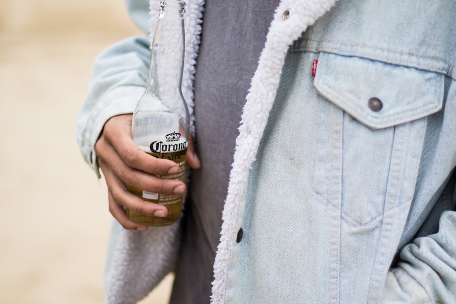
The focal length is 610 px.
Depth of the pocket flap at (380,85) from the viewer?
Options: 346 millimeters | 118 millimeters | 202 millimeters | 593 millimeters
593 millimeters
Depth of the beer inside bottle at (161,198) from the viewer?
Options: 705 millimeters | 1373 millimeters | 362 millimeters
705 millimeters
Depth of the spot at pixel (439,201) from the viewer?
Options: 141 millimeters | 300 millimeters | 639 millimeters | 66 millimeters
639 millimeters
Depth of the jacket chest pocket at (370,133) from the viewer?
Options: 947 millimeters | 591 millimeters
591 millimeters
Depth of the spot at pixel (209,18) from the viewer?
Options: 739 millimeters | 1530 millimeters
739 millimeters
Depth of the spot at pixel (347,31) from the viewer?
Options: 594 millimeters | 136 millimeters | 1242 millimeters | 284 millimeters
594 millimeters
